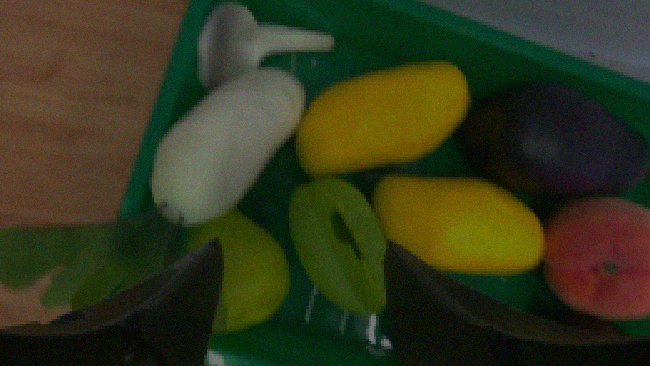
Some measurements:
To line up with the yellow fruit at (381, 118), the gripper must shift right.
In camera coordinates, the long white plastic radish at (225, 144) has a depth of 19cm.
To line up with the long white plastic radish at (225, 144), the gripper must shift left.
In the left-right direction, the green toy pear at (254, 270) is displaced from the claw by 3cm to the left.
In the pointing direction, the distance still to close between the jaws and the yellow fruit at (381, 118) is 10cm.
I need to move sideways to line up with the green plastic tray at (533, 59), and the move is 14cm to the right.
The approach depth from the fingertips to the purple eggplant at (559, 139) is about 9cm.
